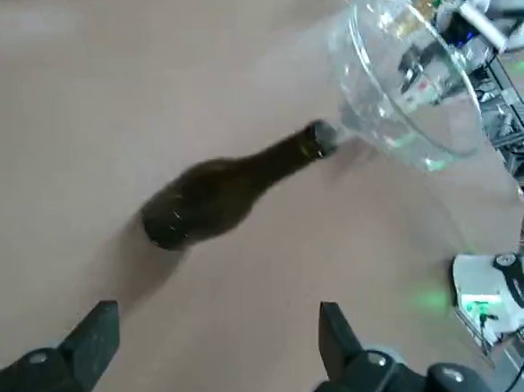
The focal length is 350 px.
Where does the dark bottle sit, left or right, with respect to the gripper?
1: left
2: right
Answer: 1
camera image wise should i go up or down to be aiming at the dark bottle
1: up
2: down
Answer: 1
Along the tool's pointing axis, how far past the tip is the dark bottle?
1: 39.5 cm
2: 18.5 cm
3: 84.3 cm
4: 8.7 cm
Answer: 2
